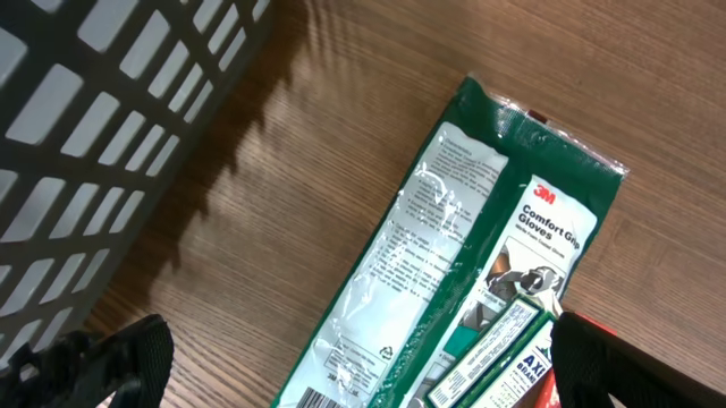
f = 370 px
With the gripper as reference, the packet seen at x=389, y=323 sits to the right.
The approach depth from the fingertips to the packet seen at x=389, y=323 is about 10 cm.
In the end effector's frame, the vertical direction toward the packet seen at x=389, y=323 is down.
